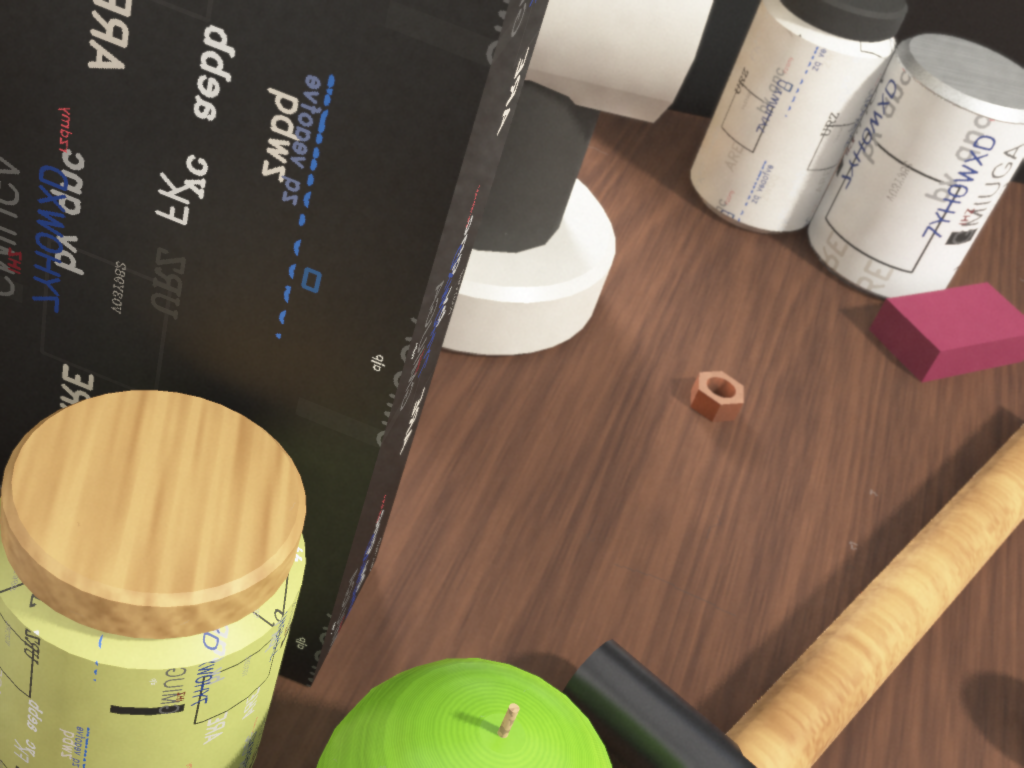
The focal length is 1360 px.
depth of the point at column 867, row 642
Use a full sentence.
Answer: Measured from the camera, the point at column 867, row 642 is 44.5cm away.
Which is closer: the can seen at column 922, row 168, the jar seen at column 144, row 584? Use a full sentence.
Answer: Comparing how far the can seen at column 922, row 168 and the jar seen at column 144, row 584 are from the camera, the nearer is the jar.
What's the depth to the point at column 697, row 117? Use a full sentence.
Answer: From the viewpoint of this photo, the point at column 697, row 117 is 75.8cm away.
